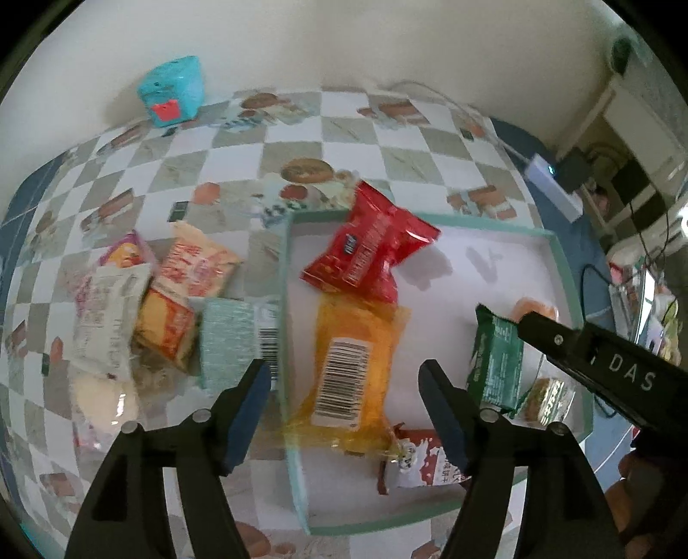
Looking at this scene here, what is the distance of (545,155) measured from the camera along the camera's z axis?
359 mm

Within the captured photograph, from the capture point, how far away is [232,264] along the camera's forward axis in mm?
185

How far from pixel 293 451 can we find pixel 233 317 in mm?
92

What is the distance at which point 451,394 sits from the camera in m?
0.083

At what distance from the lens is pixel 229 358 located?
147 millimetres

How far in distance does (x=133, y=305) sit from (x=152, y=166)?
20.8cm

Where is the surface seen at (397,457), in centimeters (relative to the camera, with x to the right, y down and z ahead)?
(3.4, 10.2, 14.1)

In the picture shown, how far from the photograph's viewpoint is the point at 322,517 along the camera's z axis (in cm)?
14.2

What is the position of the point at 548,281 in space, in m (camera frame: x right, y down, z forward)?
(0.238, -0.016, 0.237)

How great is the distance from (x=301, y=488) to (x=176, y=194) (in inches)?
11.38

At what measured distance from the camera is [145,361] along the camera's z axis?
16.5cm

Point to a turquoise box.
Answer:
[172, 93]

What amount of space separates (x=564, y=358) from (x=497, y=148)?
36.4 centimetres

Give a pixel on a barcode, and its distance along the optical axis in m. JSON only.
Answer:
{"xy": [353, 366], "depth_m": 0.138}

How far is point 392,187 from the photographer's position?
0.249 metres

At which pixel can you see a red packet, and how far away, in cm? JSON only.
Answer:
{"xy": [370, 250], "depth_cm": 16.8}

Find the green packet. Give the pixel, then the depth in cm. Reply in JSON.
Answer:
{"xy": [495, 357], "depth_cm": 17.0}

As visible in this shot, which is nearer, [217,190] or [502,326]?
[502,326]

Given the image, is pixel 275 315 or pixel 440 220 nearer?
pixel 275 315

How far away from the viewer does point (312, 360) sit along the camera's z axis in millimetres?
181

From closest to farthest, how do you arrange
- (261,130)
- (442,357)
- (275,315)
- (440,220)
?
(275,315) → (442,357) → (440,220) → (261,130)
